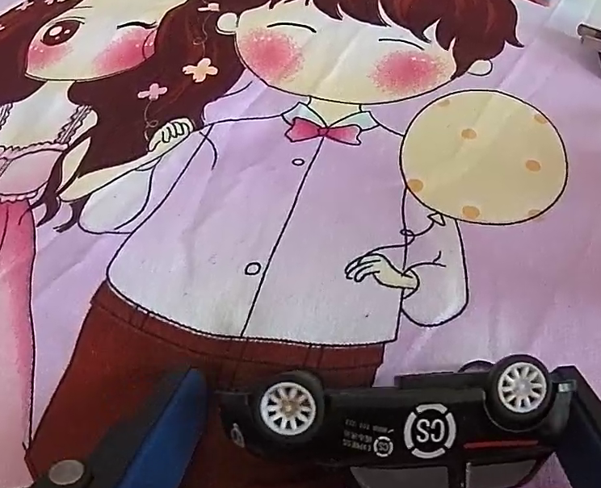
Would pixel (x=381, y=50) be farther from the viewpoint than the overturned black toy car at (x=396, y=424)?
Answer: Yes
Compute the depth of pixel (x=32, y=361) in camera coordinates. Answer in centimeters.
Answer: Its depth is about 11.9 cm.
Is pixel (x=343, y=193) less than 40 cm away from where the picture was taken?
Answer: Yes
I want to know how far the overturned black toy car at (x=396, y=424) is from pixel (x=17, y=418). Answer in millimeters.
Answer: Estimated: 97 mm.
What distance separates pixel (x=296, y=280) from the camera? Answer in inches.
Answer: Somewhere near 5.3 in.
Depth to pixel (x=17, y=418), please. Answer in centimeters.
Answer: That's 11.0 cm.
